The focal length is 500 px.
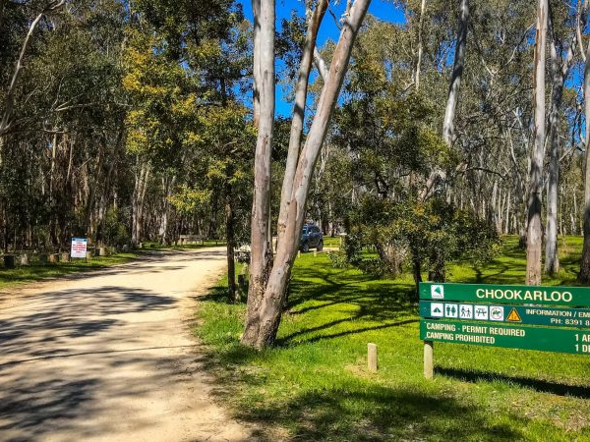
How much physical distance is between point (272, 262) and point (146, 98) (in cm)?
576

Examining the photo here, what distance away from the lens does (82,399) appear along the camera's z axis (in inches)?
219

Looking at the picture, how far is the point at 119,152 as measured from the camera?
121 feet

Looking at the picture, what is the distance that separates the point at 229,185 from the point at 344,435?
29.3ft

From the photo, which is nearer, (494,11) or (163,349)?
(163,349)

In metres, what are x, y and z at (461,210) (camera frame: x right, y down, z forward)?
(4.29, -0.27, 12.71)

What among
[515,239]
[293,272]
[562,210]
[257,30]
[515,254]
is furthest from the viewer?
[562,210]

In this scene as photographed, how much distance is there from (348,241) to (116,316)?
19.2 feet

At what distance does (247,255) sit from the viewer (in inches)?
890

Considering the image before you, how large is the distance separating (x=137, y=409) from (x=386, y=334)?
6.35 m

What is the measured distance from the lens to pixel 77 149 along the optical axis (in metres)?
34.9

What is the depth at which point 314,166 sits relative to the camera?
25.7ft

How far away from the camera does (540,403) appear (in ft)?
18.7

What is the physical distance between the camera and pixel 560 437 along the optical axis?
15.1 feet

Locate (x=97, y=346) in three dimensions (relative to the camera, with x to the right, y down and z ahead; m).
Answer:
(-3.15, 2.01, 8.08)

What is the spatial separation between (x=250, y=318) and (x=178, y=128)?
592cm

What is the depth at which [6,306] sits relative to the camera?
39.2 feet

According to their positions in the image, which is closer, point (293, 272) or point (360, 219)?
point (360, 219)

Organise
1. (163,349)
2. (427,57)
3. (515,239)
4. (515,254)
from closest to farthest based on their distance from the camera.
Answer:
(163,349)
(515,254)
(427,57)
(515,239)

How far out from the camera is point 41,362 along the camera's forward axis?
703 cm

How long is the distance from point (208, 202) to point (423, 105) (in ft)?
20.5

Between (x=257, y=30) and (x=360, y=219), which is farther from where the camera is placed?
(x=360, y=219)

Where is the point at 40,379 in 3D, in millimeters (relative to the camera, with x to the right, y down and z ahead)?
(-3125, 1954, 6240)
